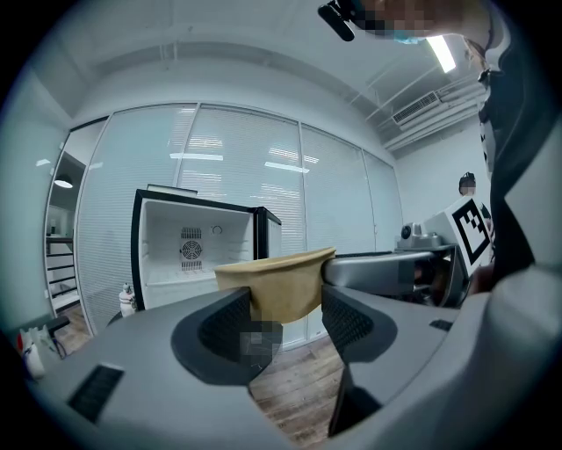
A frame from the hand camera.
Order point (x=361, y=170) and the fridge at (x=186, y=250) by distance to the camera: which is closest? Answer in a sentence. That would be the fridge at (x=186, y=250).
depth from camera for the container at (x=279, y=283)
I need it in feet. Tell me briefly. 0.3ft, roughly.
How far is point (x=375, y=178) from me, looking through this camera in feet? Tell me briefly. 5.7ft or so.
